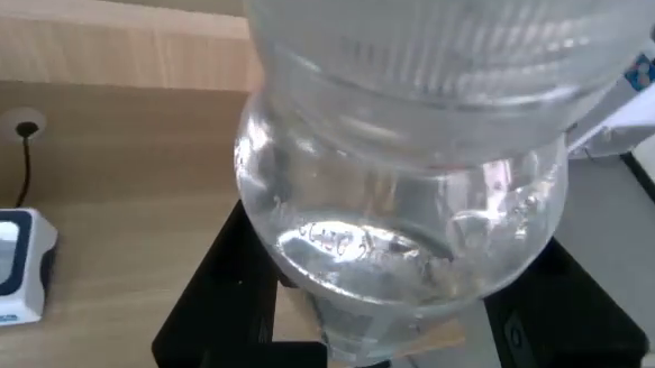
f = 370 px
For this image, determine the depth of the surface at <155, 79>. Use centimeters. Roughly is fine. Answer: 55
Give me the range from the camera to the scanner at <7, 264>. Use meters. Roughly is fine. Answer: 0.40
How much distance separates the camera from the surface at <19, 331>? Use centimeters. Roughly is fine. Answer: 39
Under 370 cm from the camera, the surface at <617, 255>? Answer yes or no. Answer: Yes
